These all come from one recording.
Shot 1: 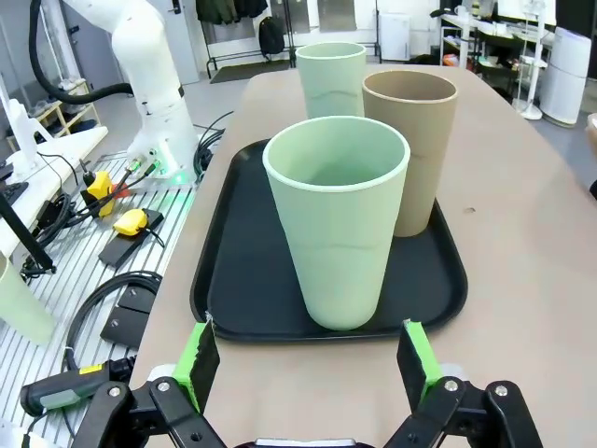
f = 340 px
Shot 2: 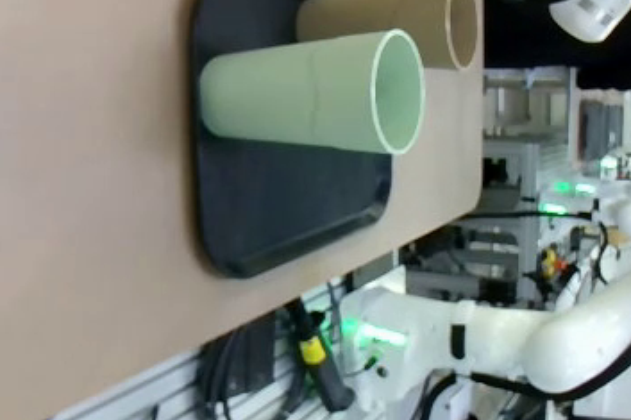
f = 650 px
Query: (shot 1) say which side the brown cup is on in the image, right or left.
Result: right
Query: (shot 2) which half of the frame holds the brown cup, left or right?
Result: right
